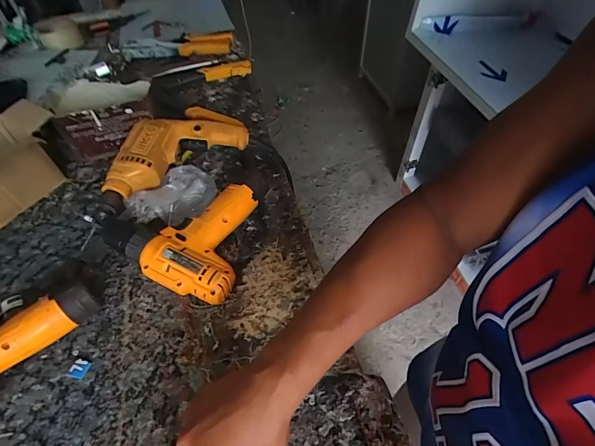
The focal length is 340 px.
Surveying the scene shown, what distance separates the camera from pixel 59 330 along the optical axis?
39.4 centimetres

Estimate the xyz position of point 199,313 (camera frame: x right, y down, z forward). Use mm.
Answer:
(-125, 115, 437)

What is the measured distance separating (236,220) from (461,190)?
0.961 feet

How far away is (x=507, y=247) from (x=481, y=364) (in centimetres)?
10.4

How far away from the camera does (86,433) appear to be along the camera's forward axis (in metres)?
0.35

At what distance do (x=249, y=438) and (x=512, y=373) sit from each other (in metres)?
0.21

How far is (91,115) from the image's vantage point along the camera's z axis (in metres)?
0.54

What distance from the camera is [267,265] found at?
0.48 meters

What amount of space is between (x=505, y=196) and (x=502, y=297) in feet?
0.28

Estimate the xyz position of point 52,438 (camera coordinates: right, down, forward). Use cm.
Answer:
(-25.1, 22.0, 35.3)

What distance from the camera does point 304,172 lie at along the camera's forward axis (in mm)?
1818

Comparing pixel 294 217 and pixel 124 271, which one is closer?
pixel 124 271

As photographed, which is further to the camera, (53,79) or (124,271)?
(53,79)

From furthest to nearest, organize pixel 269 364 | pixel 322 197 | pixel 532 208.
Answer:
pixel 322 197 → pixel 269 364 → pixel 532 208

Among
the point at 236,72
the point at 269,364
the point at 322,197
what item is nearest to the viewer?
the point at 269,364

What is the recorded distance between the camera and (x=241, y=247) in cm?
48.4

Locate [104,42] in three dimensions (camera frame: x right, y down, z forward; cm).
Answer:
(-48.6, -45.3, 86.7)

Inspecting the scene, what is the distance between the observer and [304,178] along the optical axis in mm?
1798

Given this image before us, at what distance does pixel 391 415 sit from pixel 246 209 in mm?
308

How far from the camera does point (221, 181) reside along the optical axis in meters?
0.57

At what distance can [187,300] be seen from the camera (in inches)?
17.45

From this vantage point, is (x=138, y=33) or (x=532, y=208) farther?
(x=138, y=33)

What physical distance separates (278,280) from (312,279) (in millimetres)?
47
